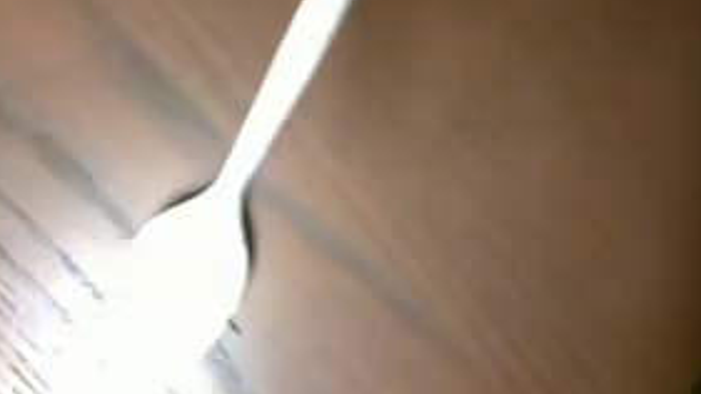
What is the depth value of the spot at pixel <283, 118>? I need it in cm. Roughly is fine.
Approximately 26 cm.

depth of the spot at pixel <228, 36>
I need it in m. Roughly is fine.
Approximately 0.25 m.

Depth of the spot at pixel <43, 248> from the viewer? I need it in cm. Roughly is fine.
Approximately 27 cm.

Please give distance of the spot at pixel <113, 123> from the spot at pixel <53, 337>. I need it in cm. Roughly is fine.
Approximately 8 cm.

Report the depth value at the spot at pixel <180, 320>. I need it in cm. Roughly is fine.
Approximately 26 cm.

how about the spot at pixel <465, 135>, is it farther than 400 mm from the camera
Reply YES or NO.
NO.

